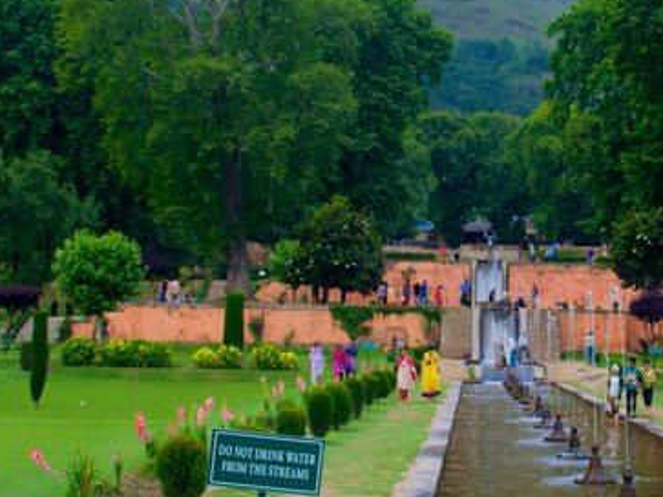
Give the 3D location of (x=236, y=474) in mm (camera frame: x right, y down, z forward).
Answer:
(-610, 1474, 9274)

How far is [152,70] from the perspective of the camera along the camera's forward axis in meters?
49.6

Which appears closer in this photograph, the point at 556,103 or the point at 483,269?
the point at 556,103

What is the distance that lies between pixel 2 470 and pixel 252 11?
35752mm

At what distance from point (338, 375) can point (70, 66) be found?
2578 cm

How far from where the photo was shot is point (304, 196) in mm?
54265

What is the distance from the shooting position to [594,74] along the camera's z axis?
51.5m

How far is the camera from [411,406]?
29.7 m

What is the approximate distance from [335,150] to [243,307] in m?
9.93

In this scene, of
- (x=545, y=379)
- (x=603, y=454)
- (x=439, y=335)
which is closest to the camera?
(x=603, y=454)

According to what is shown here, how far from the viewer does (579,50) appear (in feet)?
179

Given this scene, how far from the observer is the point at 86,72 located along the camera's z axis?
5306 cm

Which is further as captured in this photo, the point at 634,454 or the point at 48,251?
the point at 48,251

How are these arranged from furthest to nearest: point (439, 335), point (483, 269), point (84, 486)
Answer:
point (483, 269)
point (439, 335)
point (84, 486)

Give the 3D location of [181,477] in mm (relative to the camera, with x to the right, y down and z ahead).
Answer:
(-1243, 1924, 11968)

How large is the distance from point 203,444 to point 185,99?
3668cm

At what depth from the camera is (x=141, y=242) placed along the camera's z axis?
70.2m

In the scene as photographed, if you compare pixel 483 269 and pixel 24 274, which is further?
pixel 483 269

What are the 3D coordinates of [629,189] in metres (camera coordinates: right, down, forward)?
(10.80, -2.14, 49.60)

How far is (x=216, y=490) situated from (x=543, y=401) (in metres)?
16.2

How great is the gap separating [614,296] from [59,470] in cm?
4065

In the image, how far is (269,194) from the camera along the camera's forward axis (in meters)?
51.2

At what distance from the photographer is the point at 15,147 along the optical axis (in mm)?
65228
